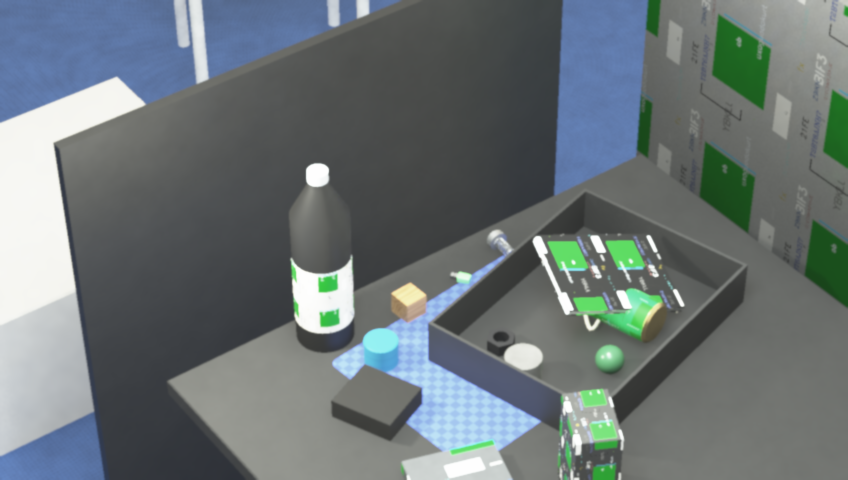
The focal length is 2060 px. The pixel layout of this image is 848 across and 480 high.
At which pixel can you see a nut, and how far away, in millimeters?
(498, 337), 3081 millimeters

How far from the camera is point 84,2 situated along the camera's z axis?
17.230 ft

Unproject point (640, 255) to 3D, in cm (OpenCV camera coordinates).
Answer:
(32.9, 2.4, 313.1)

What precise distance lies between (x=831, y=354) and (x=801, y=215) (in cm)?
22.5

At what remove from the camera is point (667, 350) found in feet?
9.802

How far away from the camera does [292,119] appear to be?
325.0 centimetres

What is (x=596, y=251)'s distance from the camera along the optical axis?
309.6 cm

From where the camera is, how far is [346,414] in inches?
116.13

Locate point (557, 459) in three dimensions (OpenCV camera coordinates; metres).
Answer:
(0.188, 0.310, 2.904)

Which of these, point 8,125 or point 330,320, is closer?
point 330,320

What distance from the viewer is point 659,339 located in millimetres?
3088

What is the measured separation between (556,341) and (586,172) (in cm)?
165.5

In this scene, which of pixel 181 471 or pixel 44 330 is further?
pixel 44 330

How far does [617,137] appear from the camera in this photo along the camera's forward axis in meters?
4.803

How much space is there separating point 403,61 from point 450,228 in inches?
16.16

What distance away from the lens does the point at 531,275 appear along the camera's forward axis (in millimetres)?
3202

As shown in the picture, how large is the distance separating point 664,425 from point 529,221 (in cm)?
49.3

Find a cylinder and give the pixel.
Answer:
(381, 349)

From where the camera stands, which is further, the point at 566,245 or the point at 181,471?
the point at 181,471
